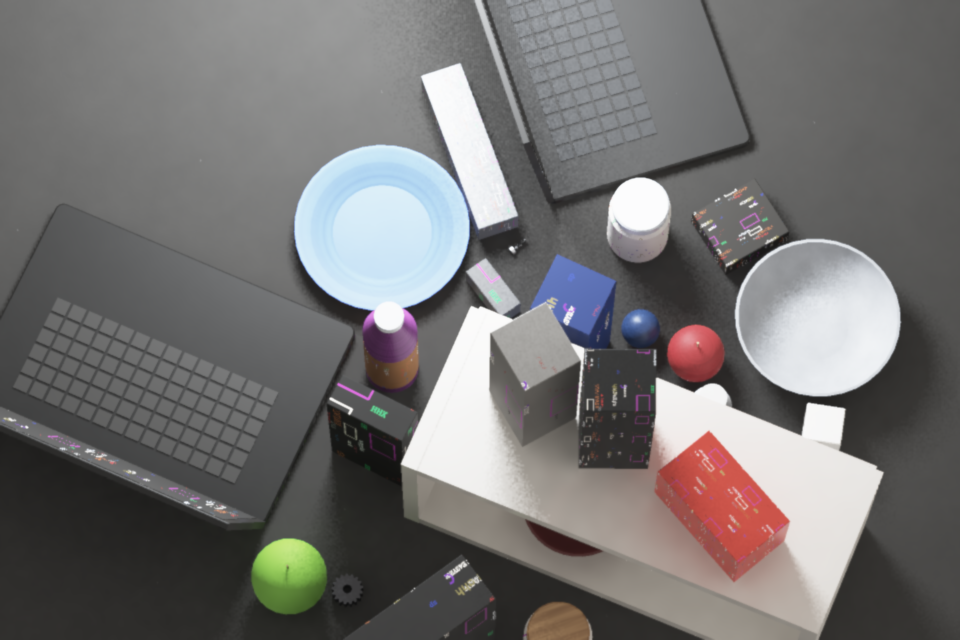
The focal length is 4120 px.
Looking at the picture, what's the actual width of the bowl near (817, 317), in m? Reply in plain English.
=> Roughly 0.17 m.
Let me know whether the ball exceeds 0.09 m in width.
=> No
